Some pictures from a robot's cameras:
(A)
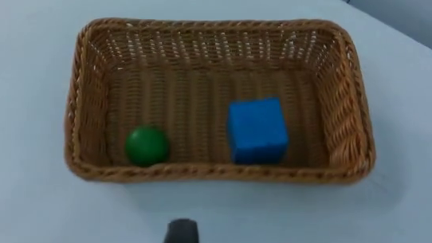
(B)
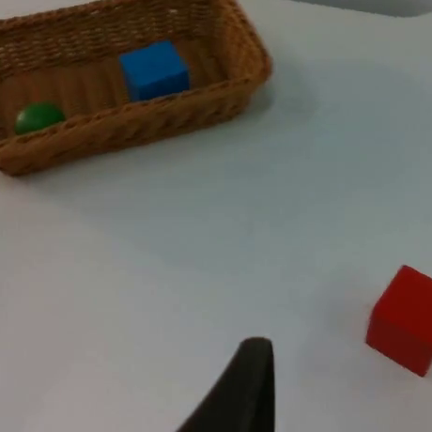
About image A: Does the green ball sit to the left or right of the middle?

left

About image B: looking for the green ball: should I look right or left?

left

